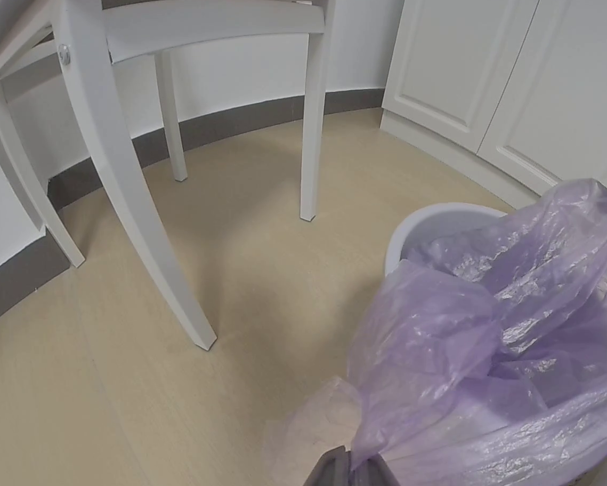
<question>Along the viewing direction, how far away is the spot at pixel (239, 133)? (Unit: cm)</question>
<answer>93</answer>
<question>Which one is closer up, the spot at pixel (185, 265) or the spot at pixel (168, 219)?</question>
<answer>spot at pixel (185, 265)</answer>
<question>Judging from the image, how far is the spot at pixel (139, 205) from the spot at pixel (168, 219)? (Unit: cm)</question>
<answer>41</answer>
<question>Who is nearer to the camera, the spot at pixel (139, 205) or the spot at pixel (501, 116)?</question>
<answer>spot at pixel (139, 205)</answer>
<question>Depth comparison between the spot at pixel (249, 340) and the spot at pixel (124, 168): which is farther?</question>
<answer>spot at pixel (249, 340)</answer>
